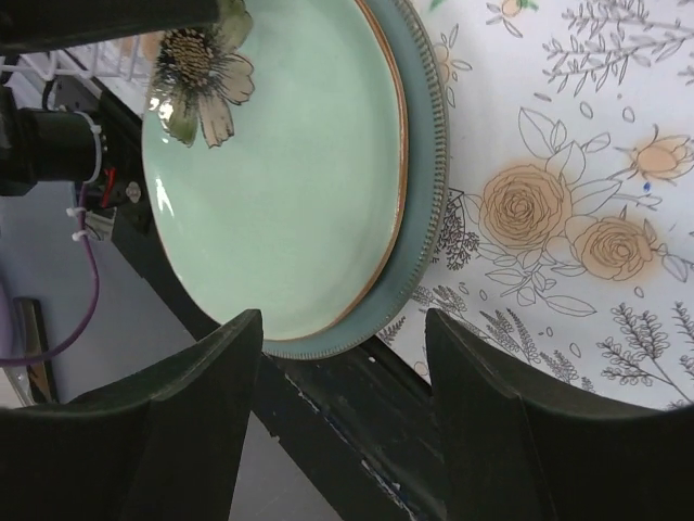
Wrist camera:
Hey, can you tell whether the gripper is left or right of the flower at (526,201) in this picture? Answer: left
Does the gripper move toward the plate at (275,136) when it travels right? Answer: No.
